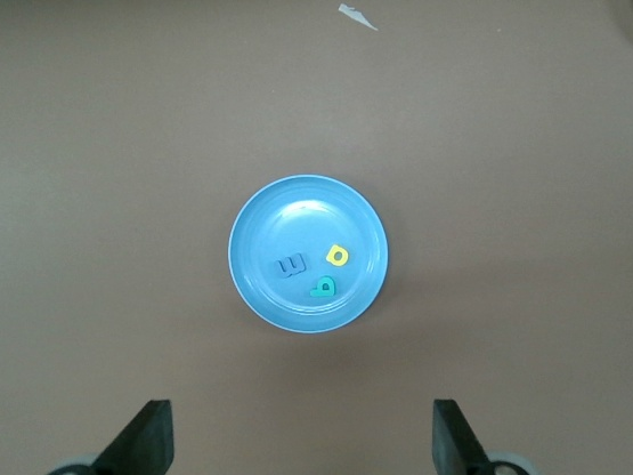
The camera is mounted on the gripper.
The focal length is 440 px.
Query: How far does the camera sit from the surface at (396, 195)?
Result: Around 557 mm
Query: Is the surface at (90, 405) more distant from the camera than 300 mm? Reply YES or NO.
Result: YES
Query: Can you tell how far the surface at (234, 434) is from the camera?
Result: Around 601 mm
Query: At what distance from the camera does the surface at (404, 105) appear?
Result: Around 546 mm
